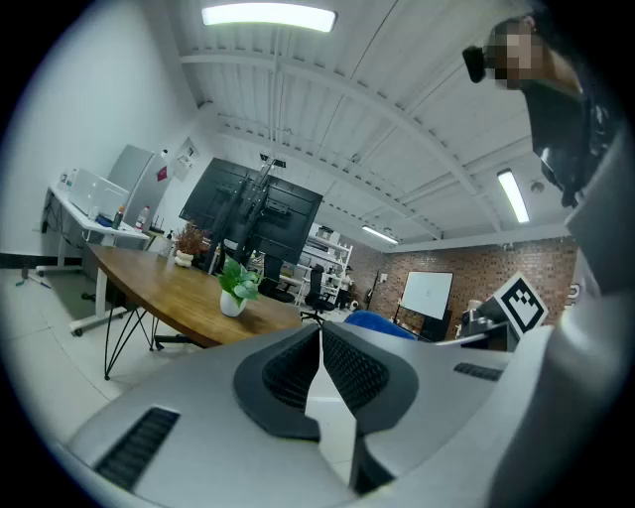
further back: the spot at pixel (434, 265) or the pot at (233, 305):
The spot at pixel (434, 265).
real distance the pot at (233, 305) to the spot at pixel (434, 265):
13.7 feet.
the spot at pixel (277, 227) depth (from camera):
4.0 feet.
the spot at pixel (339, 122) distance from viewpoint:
5.4 feet.
